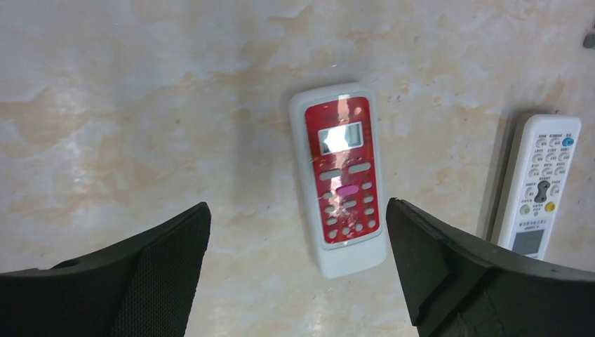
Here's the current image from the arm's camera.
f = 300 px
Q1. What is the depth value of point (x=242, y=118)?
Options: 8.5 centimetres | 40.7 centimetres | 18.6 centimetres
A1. 18.6 centimetres

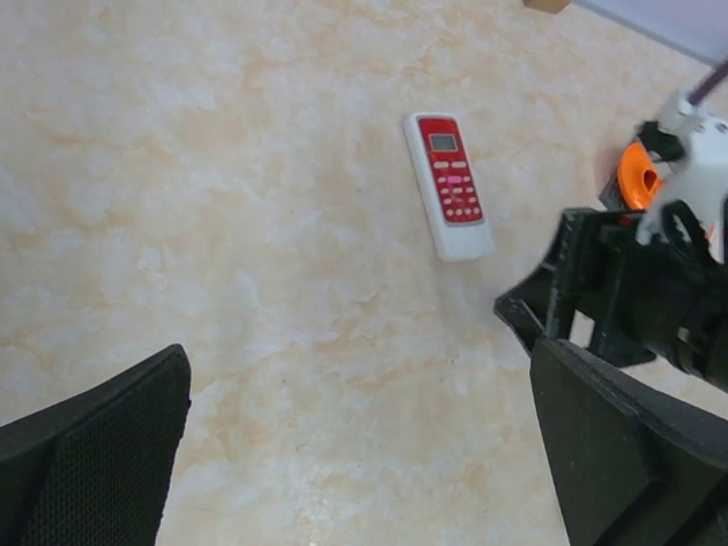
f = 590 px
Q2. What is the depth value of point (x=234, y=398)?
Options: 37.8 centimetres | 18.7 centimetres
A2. 37.8 centimetres

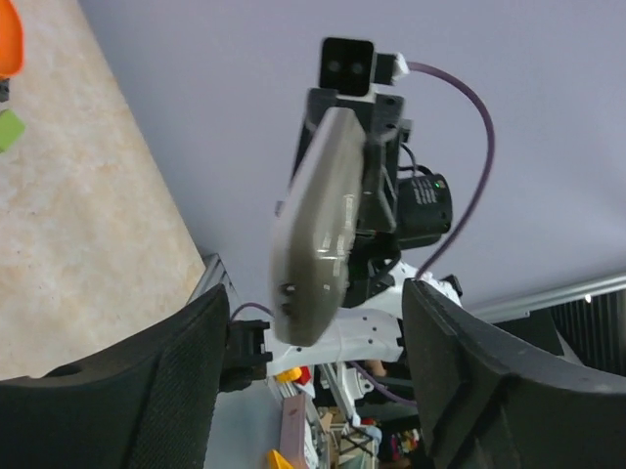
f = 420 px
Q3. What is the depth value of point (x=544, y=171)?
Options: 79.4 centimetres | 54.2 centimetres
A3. 79.4 centimetres

